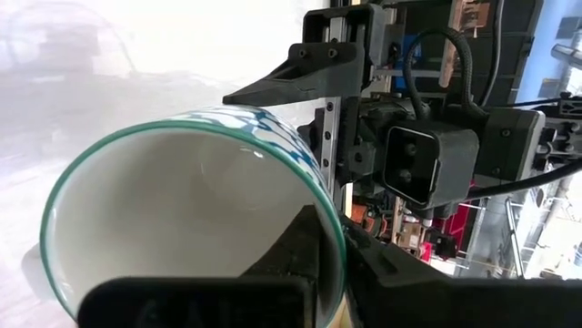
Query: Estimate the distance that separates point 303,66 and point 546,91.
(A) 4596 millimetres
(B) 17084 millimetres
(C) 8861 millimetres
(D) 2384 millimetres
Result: (A) 4596 millimetres
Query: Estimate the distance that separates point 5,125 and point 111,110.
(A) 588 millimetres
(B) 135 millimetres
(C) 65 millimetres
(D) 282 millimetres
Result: (C) 65 millimetres
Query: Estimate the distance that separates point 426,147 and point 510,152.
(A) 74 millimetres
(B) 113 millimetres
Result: (A) 74 millimetres
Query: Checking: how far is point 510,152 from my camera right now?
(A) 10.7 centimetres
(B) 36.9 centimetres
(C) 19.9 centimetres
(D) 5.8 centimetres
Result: (C) 19.9 centimetres
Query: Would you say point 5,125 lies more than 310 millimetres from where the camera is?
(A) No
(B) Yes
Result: (A) No
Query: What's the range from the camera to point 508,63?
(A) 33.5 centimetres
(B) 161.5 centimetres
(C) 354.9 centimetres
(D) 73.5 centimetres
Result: (C) 354.9 centimetres
